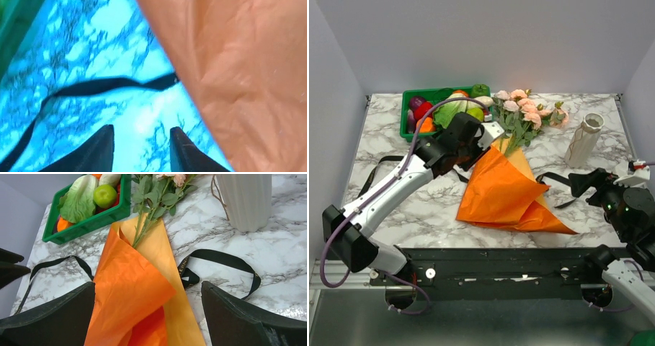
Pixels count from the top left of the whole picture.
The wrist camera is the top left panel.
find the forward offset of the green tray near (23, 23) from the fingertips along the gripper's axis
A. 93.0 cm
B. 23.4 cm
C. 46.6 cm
B
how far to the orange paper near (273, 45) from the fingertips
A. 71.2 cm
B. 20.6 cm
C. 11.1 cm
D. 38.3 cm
B
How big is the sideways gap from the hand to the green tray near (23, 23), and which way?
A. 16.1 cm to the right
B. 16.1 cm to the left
B
